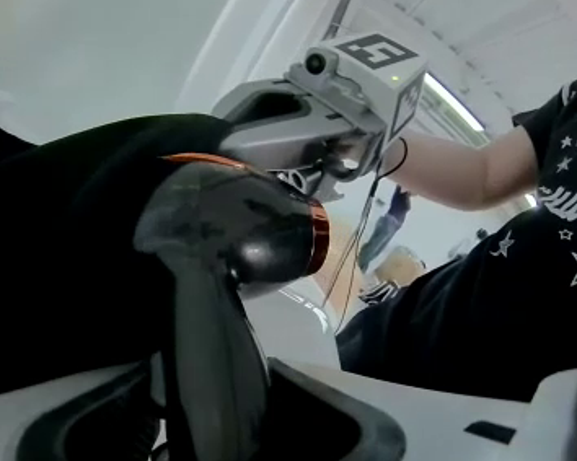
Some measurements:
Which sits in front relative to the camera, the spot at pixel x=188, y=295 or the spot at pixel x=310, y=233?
The spot at pixel x=188, y=295.
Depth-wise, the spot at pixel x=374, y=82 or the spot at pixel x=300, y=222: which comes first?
The spot at pixel x=300, y=222.
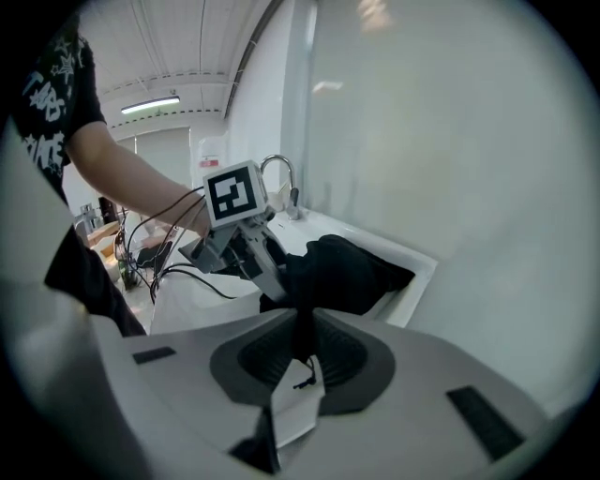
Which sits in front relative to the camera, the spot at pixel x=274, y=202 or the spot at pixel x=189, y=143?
The spot at pixel x=274, y=202.
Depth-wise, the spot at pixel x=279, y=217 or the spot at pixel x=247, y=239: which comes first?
The spot at pixel x=247, y=239.
